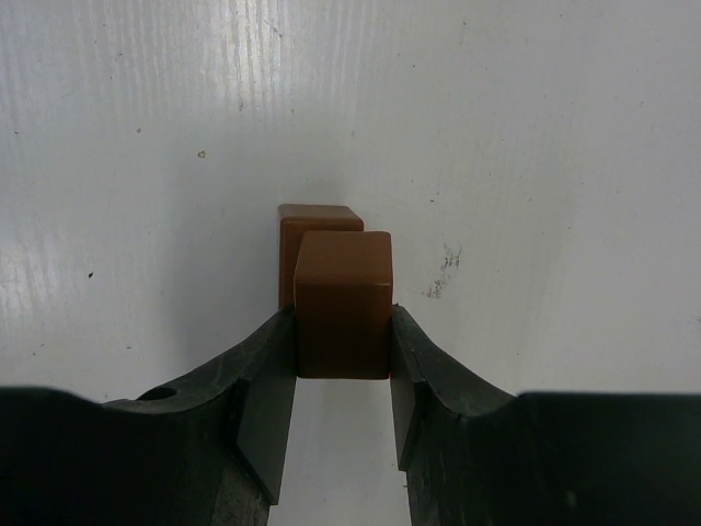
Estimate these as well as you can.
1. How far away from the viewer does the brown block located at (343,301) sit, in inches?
5.1 in
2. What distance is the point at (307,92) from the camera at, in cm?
16.3 cm
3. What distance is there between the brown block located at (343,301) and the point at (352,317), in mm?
6 mm
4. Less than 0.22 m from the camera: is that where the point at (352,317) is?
yes
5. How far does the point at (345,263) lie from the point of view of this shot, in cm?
13.2 cm
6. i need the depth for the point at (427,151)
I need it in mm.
180 mm
